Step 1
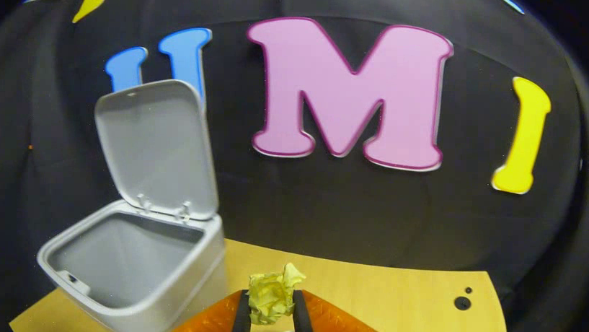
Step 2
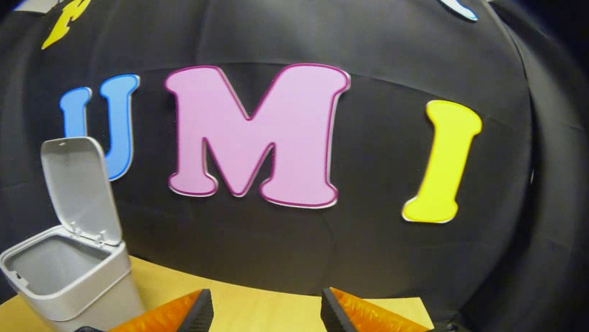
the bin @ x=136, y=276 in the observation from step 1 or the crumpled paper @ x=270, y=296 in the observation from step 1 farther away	The bin
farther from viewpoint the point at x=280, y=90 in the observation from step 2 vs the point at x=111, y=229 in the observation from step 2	The point at x=280, y=90 in the observation from step 2
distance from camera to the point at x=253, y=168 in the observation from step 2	18.0 in
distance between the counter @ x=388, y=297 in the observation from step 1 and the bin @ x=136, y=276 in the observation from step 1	23.0 in
